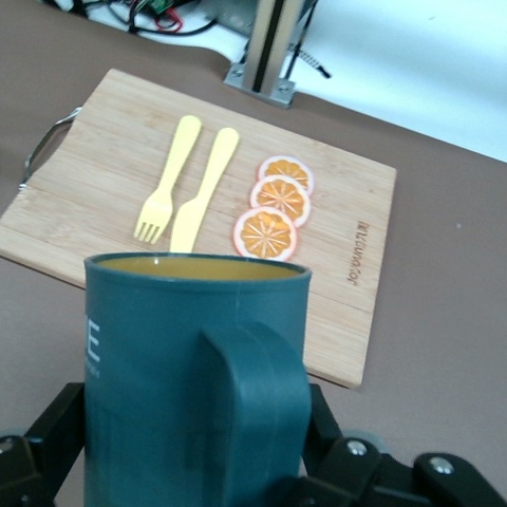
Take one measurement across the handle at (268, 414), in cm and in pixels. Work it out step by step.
Real span ≈ 1.9 cm
Opposite edges: (230, 418), (309, 410)
Apparent span = √((309 − 230)² + (418 − 410)²) = 79 px
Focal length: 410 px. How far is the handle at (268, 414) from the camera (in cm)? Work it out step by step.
Distance = focal length × real span ÷ apparent span = 410 × 1.9 ÷ 79 = 9.9 cm
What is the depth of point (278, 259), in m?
0.357
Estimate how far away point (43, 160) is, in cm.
39.7
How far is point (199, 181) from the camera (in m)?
0.388
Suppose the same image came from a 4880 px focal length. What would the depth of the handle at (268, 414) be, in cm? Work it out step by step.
Distance = focal length × real span ÷ apparent span = 4880 × 1.9 ÷ 79 = 117.4 cm
